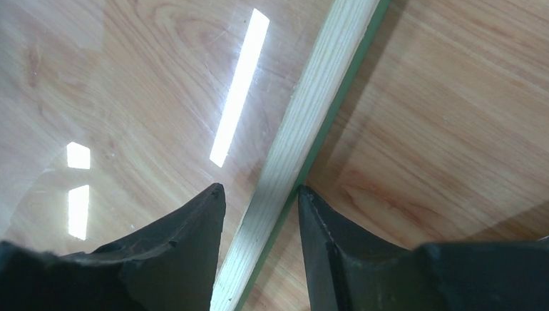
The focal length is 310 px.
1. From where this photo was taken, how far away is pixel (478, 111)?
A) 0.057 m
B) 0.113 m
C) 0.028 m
B
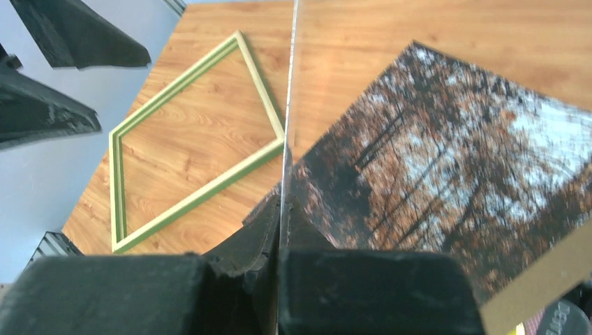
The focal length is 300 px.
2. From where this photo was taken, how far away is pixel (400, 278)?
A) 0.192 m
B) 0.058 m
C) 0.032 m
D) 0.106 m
C
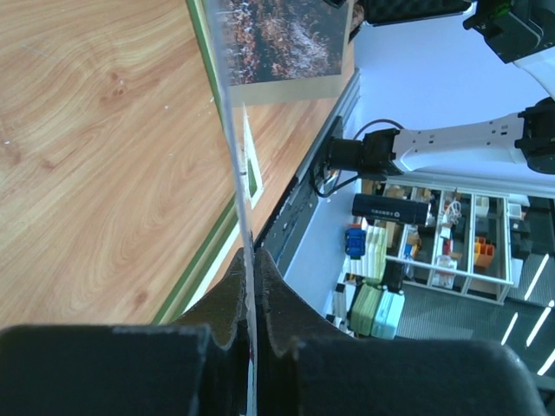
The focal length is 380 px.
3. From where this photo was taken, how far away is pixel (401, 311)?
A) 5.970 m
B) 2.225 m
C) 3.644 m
C
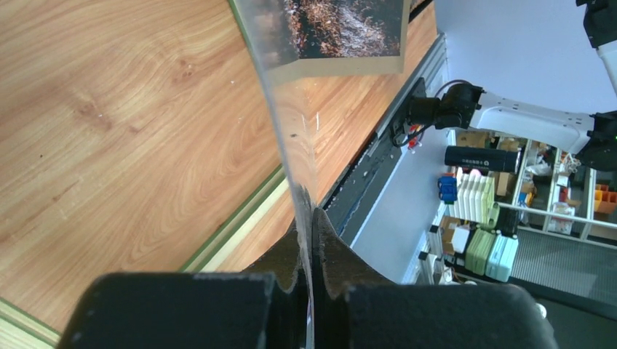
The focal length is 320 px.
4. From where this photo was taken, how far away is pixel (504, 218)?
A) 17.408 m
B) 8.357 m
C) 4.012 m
C
